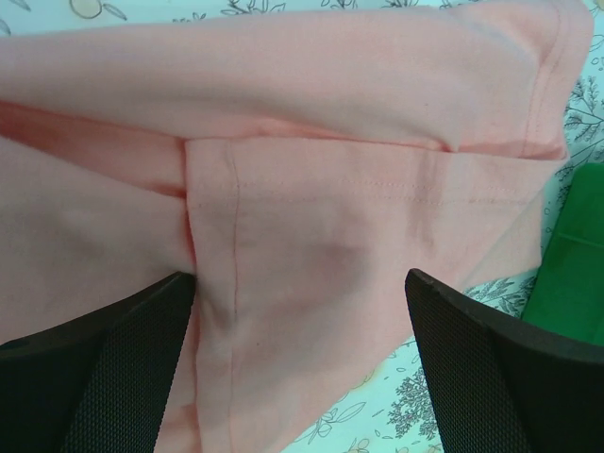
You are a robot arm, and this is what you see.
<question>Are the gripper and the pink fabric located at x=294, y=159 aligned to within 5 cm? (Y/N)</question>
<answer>Y</answer>
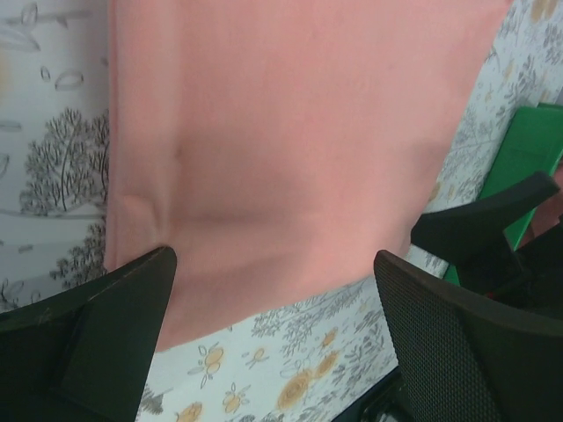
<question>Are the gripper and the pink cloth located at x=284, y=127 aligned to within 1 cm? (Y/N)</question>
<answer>N</answer>
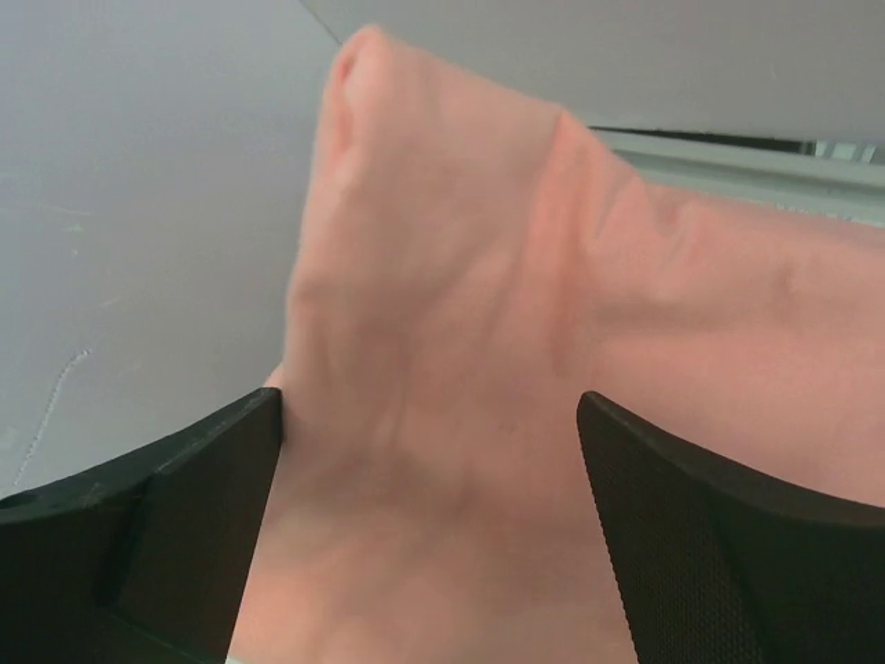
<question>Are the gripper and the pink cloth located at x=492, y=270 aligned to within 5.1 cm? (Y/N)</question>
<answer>Y</answer>
